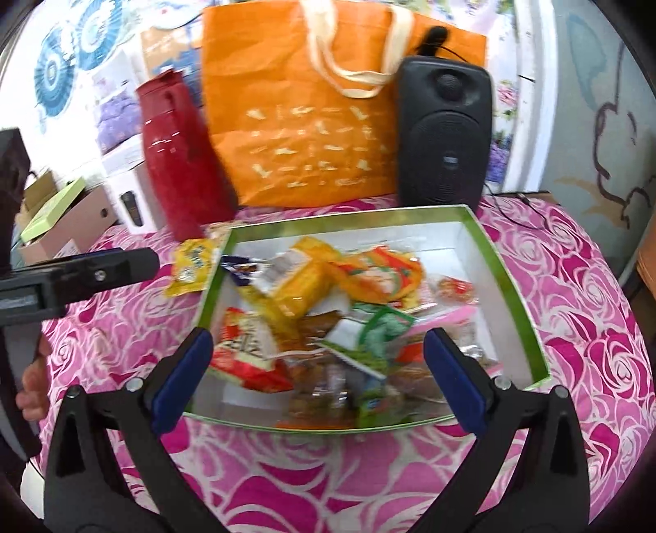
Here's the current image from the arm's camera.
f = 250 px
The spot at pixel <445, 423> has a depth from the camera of 159 mm.
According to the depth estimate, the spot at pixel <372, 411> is 162 mm from the camera.
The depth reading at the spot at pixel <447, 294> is 222 mm.
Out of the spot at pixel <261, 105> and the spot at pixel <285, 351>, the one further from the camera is the spot at pixel <261, 105>.
